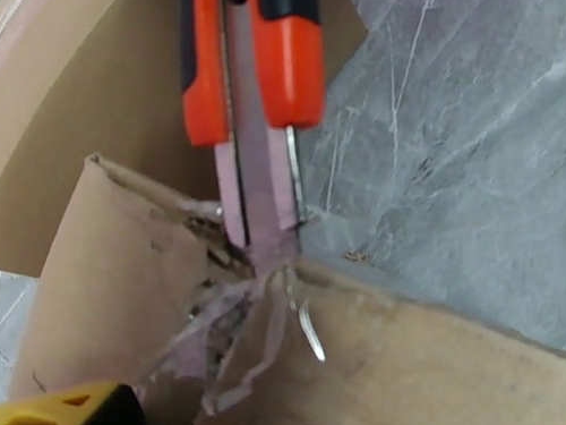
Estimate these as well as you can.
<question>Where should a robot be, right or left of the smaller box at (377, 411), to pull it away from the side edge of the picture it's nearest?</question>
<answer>left</answer>
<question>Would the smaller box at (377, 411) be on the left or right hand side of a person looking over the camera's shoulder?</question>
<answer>right</answer>
